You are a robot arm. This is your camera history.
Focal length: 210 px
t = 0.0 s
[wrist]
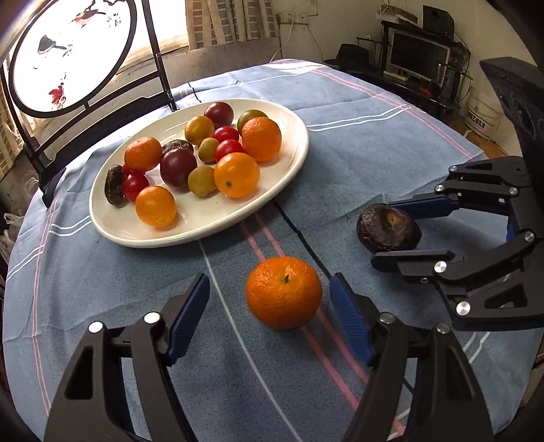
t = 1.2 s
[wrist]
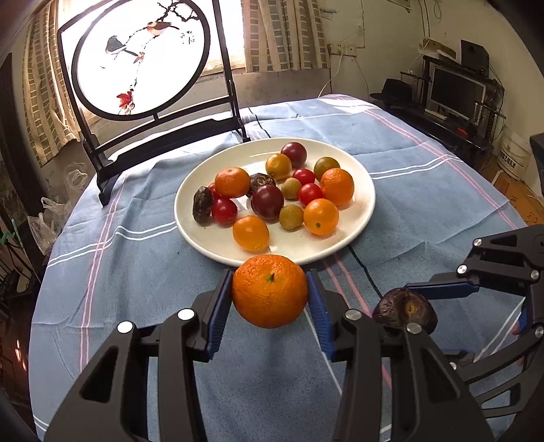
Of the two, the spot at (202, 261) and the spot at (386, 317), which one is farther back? The spot at (202, 261)
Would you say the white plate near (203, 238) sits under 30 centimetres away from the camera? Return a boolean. True
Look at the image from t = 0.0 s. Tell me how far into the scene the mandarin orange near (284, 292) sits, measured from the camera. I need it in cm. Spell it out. Ten centimetres
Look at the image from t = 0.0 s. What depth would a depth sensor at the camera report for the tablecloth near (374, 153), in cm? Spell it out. Twenty-two centimetres
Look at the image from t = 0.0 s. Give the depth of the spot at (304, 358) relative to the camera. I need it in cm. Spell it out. Ten centimetres
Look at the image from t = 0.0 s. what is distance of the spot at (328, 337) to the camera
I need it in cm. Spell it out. Eleven centimetres
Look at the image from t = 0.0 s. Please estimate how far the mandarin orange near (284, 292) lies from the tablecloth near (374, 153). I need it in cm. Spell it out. Twenty centimetres
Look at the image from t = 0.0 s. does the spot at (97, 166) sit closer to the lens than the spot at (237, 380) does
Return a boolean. False
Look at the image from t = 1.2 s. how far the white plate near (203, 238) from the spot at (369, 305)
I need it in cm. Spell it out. Eighteen centimetres
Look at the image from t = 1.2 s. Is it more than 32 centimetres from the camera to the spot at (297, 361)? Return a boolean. False
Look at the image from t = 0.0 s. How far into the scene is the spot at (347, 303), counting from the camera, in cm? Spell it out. Nine centimetres
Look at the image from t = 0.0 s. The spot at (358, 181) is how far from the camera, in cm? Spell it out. Nineteen centimetres
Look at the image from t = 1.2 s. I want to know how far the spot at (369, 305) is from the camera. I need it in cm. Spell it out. Sixteen centimetres
